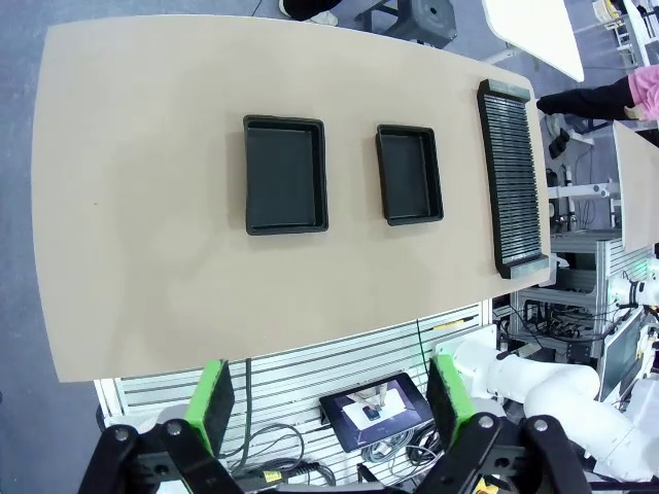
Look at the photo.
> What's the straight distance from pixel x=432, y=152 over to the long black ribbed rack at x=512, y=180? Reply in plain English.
Best guess: 0.270 m.
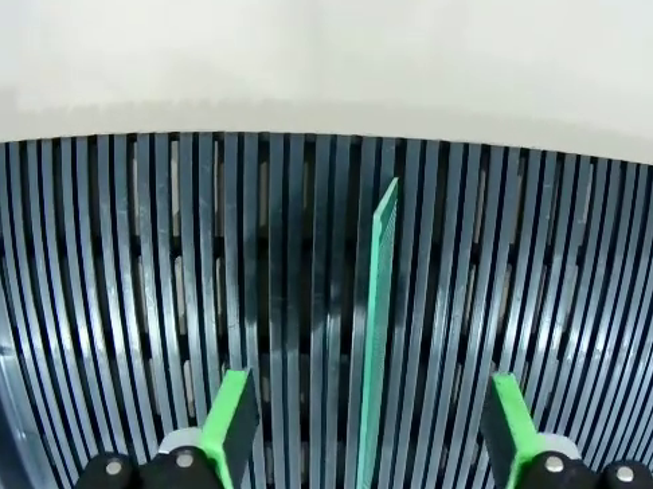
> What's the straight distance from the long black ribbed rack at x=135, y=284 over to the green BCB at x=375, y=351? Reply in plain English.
Best guess: 0.097 m.
